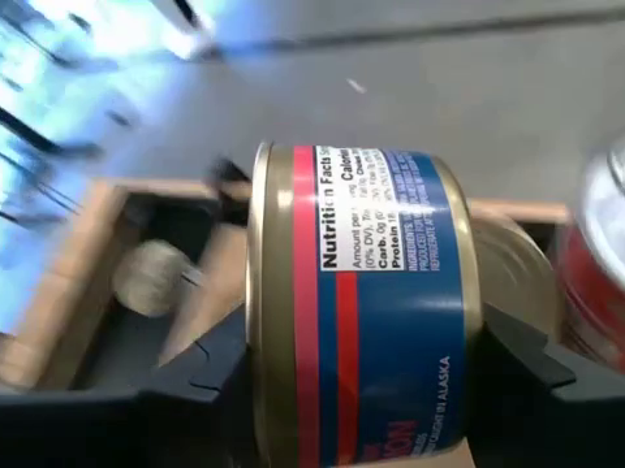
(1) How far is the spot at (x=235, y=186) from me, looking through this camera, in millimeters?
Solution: 573 mm.
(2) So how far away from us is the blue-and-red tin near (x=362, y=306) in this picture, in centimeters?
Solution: 7.6 cm.
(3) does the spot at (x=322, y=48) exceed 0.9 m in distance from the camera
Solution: Yes.
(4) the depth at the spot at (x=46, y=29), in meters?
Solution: 2.965 m.
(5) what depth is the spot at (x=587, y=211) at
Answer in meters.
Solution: 0.147 m.
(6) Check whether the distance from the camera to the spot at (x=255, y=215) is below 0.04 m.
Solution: No.
